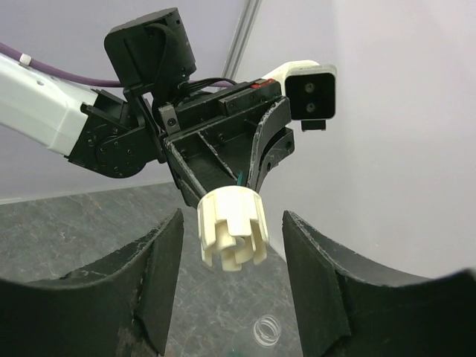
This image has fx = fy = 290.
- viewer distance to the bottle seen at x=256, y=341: 33.6 cm
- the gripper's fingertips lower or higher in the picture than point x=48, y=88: lower
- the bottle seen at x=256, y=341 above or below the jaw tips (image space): below
